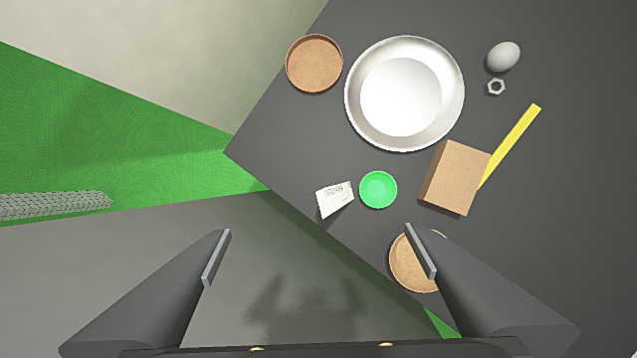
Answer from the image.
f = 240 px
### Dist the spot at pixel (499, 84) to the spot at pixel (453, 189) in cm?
25.3

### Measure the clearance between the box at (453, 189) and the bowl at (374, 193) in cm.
5.1

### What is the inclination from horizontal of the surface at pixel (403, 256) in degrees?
0

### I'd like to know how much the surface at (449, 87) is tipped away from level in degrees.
26

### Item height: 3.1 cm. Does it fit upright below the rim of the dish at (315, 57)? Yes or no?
no

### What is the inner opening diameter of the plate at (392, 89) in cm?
24.7

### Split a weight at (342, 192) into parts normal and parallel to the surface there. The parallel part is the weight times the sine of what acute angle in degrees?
74

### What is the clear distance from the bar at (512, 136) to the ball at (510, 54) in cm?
9.3

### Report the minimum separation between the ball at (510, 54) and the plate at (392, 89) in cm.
5.7

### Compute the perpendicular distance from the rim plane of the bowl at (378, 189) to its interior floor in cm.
2.8

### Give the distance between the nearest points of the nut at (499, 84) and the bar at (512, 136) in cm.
6.9

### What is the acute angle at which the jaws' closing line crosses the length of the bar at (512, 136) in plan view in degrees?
52

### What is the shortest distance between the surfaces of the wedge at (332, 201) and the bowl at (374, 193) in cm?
2.1

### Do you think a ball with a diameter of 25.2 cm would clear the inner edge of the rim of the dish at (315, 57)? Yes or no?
no

